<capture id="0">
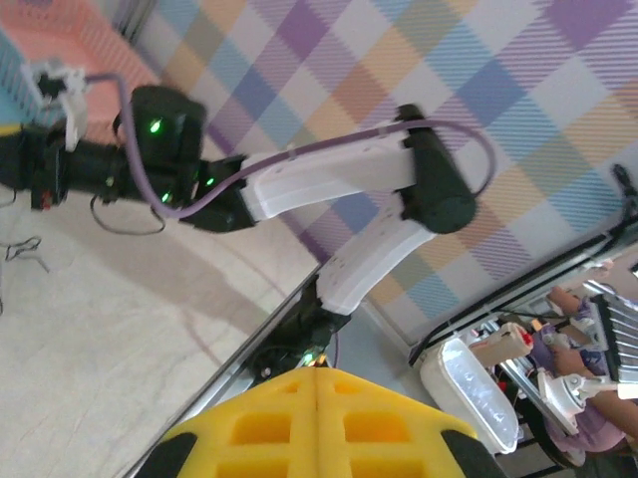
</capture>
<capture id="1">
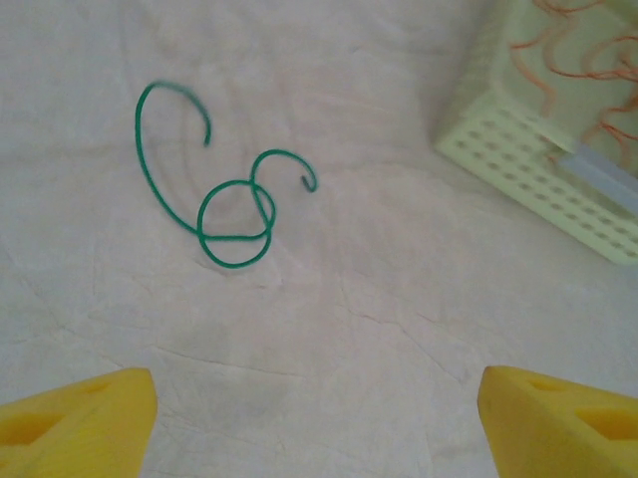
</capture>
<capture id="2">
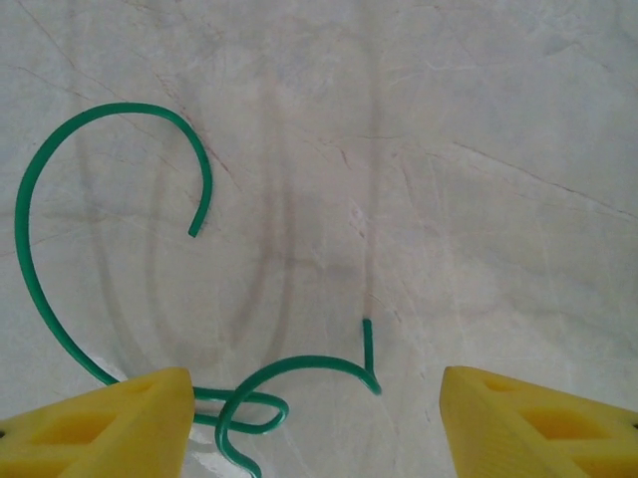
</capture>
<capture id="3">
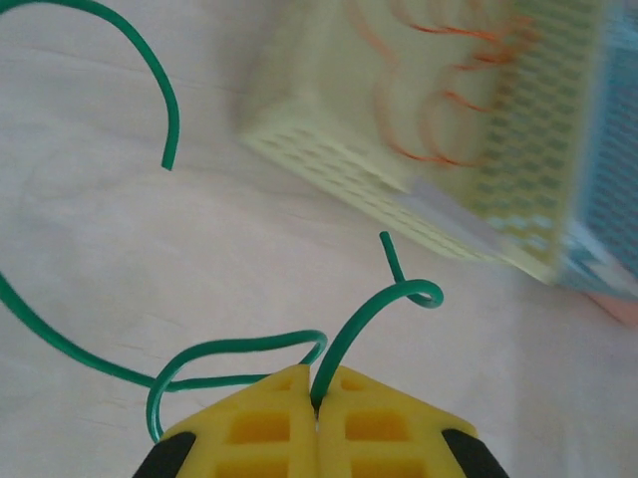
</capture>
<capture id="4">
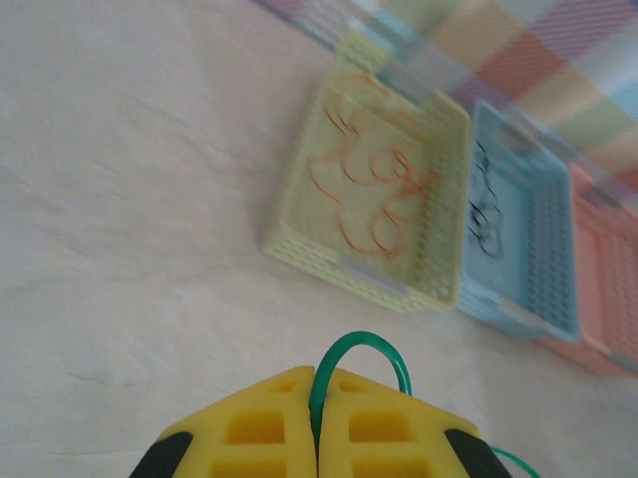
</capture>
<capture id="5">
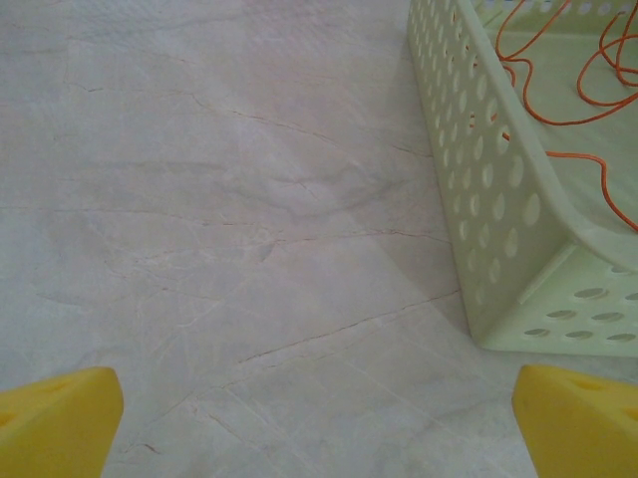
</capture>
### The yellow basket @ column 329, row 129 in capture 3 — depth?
14.5 centimetres from the camera.

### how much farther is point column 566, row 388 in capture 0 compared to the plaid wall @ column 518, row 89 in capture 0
Roughly 54.6 centimetres.

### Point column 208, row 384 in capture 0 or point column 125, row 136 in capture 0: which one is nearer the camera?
Point column 125, row 136 in capture 0 is nearer the lens.

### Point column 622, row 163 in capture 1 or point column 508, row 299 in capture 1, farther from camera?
That's point column 622, row 163 in capture 1.

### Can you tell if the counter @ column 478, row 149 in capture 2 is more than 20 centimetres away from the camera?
no

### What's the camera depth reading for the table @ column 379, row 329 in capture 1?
Roughly 25.6 centimetres from the viewpoint.

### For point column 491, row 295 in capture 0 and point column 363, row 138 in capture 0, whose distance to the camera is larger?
It's point column 491, row 295 in capture 0.

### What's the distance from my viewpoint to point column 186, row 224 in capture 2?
Somewhere near 13.1 centimetres.

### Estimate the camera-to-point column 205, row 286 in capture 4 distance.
37.3 centimetres, roughly.

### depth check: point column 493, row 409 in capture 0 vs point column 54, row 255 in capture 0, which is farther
It's point column 493, row 409 in capture 0.

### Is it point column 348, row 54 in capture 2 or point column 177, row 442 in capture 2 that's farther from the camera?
Point column 348, row 54 in capture 2, I'd say.

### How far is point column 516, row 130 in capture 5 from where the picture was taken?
Approximately 11.0 centimetres.

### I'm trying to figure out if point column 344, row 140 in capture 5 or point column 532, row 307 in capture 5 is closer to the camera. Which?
Going with point column 532, row 307 in capture 5.

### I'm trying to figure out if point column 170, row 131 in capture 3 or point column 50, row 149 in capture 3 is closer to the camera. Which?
Should be point column 50, row 149 in capture 3.

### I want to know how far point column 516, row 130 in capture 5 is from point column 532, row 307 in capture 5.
It's about 5.3 centimetres.

